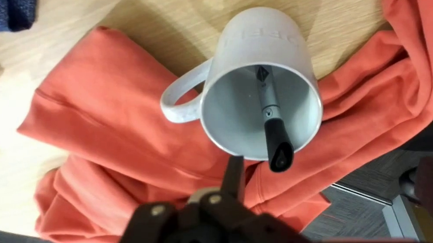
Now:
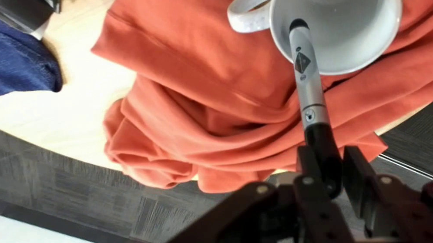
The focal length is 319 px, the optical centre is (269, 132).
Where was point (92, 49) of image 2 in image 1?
[19, 129]
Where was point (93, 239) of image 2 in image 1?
out of view
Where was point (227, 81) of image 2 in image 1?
[167, 156]
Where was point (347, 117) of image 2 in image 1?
[289, 185]
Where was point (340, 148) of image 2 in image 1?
[284, 214]
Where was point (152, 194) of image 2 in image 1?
hidden
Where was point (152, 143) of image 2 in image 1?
[89, 221]
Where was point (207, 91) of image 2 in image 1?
[147, 168]
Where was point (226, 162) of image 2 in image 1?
hidden
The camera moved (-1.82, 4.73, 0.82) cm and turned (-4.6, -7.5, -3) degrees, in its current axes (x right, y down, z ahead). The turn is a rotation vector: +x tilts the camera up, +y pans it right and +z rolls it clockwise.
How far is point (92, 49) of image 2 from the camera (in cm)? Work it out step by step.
In image 1: (19, 129)
Lens distortion: small
Corrected for the turn = (19, 129) rotated by (4.6, 7.5, 3) degrees = (80, 94)
Parallax in y = 94 - 49 = 45 px
Pixels from centre = 94 - 132 = -38 px
Depth = (focal length * move down - pixels from centre * move ahead) / parallax = (319 * 4.73 - (-38) * 0.82) / 45 = (1508.87 - (-31.16)) / 45 = 1540.03 / 45 = 34.2 cm
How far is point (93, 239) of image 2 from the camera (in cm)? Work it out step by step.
In image 1: out of view, so can't triangulate
Depth by eye ≈ 231.9 cm
